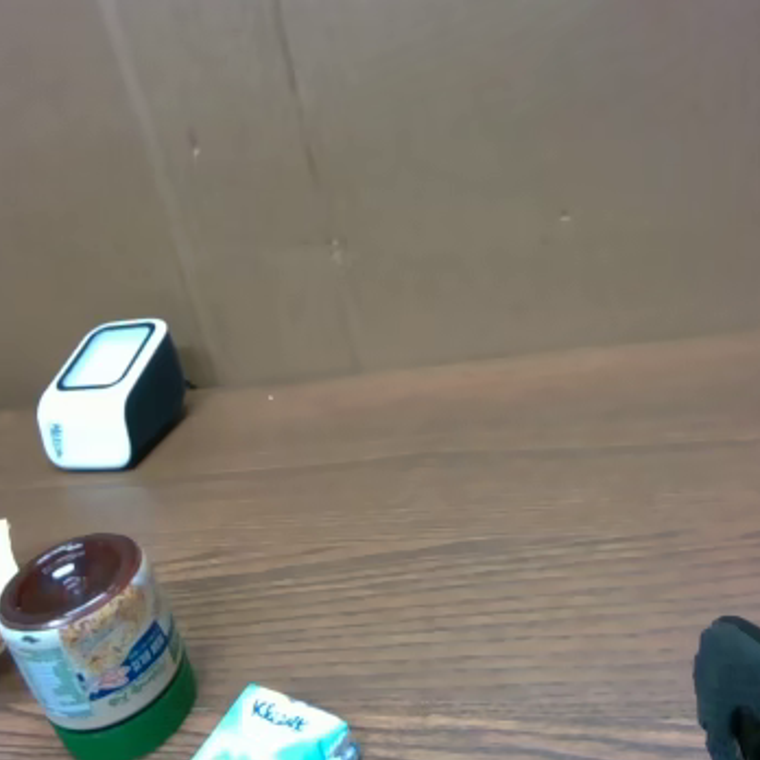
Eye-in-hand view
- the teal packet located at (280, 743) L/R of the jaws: left
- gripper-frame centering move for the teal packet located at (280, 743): left by 31 mm, down by 171 mm
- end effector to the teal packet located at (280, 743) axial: 123 mm
